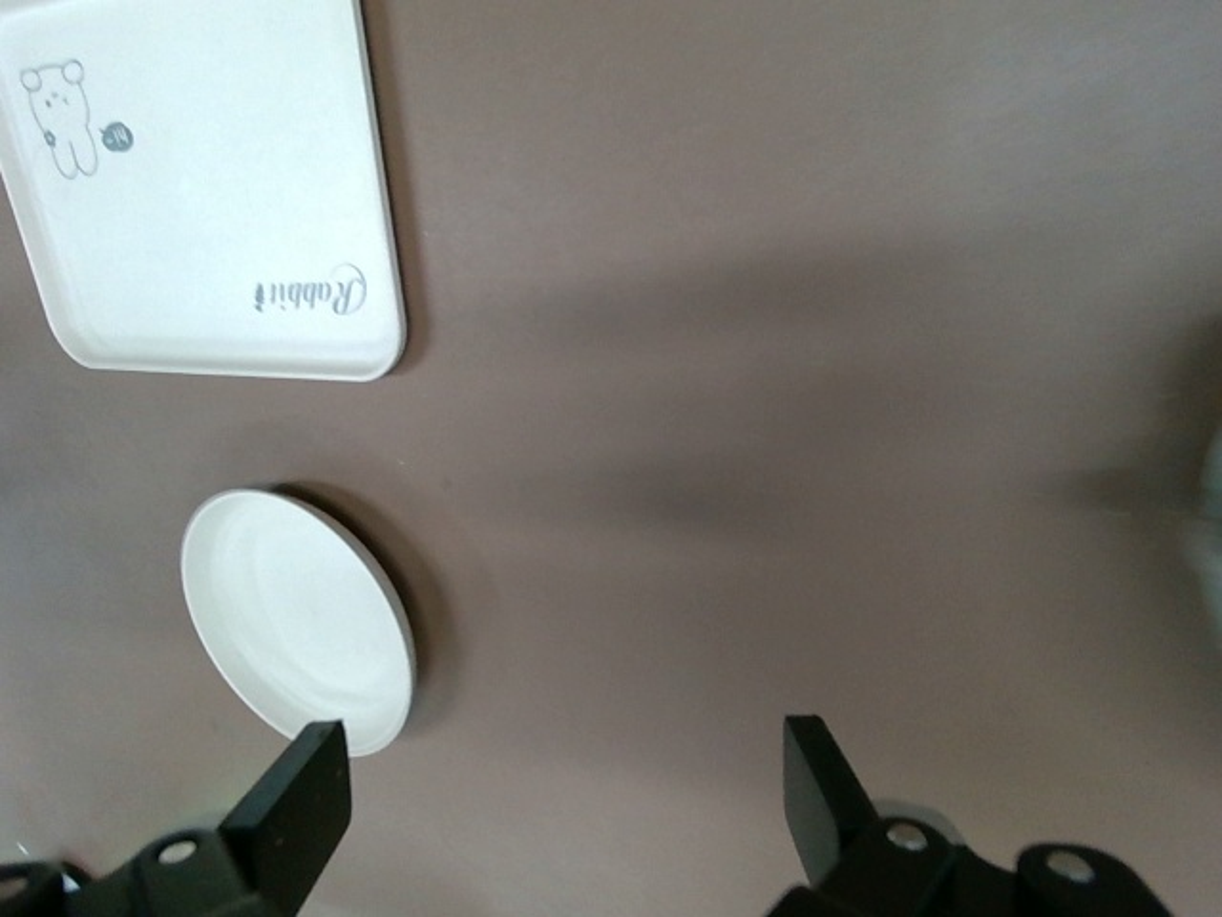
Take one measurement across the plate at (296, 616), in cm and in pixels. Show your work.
Physical size ≈ 19.7 cm
Opposite edges: (210, 500), (390, 740)
Size in the image = √((390 - 210)² + (740 - 500)²) = 300 px
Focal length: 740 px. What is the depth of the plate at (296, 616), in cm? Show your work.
Distance from the camera = focal length × physical size / size in the image = 740 × 19.7 / 300 = 48.6 cm
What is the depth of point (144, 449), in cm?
53.0
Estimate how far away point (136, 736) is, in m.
0.680
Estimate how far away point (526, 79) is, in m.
0.327
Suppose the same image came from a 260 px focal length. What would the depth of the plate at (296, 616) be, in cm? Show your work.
Distance from the camera = focal length × physical size / size in the image = 260 × 19.7 / 300 = 17.1 cm
